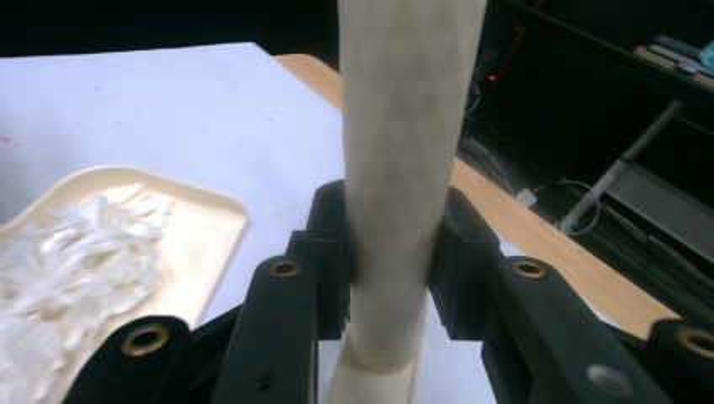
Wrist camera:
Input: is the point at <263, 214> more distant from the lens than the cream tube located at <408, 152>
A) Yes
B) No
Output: A) Yes
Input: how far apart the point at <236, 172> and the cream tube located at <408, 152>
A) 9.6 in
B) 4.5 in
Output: A) 9.6 in
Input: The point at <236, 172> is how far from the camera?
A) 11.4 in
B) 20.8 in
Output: A) 11.4 in
